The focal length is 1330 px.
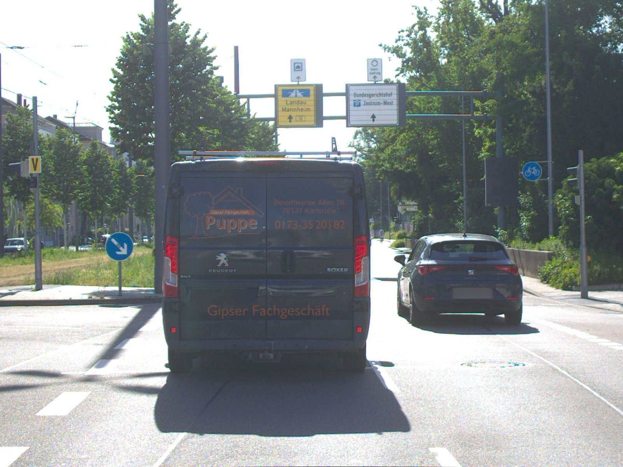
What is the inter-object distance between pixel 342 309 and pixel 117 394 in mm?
2211

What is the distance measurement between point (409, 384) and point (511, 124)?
40.7m

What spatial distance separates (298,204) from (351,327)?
1.25m

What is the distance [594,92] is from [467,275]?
77.5ft

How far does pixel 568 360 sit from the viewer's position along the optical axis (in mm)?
14434

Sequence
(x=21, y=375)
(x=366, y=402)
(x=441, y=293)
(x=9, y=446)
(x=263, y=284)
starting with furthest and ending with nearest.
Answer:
(x=441, y=293) → (x=21, y=375) → (x=263, y=284) → (x=366, y=402) → (x=9, y=446)

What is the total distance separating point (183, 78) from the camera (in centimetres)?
3616

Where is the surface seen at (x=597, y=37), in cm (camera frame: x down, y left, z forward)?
(-687, -1008, 4682)

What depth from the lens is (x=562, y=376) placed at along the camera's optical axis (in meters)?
13.1

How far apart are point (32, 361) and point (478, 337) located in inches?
253

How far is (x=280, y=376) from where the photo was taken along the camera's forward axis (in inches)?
519

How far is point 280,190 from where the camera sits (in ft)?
41.0

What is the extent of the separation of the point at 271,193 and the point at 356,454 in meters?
4.19

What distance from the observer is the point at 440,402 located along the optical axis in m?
11.3

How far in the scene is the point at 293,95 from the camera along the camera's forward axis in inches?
2054

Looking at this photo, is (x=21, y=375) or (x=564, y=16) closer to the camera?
(x=21, y=375)

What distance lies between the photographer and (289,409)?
11.0 meters

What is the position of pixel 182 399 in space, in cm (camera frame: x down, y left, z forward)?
(141, 111, 1149)

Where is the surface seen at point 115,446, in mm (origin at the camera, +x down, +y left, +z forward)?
(1451, 1340, 9166)

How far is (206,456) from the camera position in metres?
8.86

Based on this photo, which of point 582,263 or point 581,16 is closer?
point 582,263

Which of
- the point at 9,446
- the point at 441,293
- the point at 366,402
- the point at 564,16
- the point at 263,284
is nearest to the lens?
the point at 9,446

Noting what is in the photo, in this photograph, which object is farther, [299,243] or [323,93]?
[323,93]
